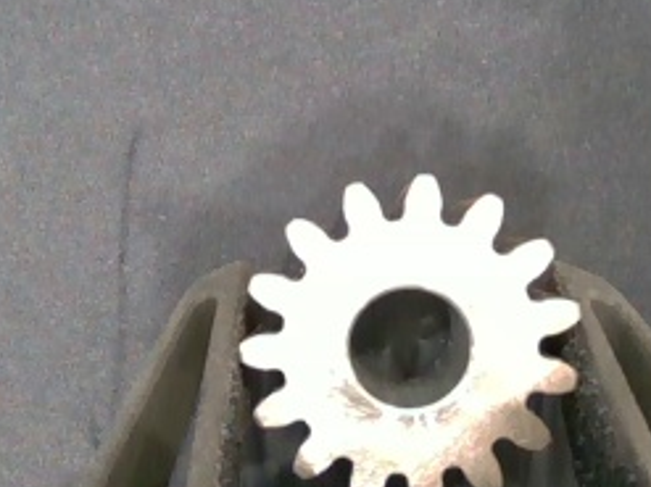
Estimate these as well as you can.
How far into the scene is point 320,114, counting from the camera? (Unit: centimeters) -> It's 12.9 centimeters away.
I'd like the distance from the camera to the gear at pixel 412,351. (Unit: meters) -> Its depth is about 0.119 meters.
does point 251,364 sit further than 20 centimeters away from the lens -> No
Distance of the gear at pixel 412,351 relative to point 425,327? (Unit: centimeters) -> Close to 0.4 centimeters.
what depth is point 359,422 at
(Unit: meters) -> 0.106 meters.
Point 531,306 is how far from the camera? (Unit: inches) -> The camera is 4.2 inches from point 531,306.
